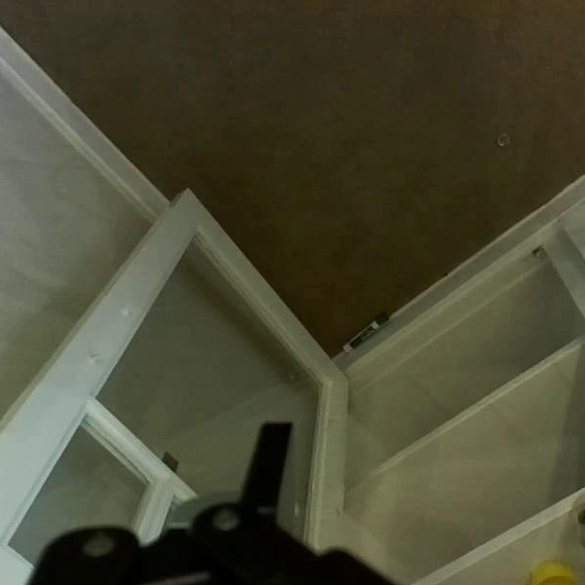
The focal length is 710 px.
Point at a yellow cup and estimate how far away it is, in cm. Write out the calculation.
Position in the image: (553, 583)
Endpoints: (529, 581), (579, 584)
Size in pixels = sqrt((579 - 529)**2 + (584 - 581)**2) = 50 px
True size ~ 5.8 cm
Distance = focal length * true size / size in pixels = 710 * 5.8 / 50 = 82.4 cm
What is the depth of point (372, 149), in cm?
127.9
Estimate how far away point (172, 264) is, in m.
1.025
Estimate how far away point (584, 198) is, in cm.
129.2
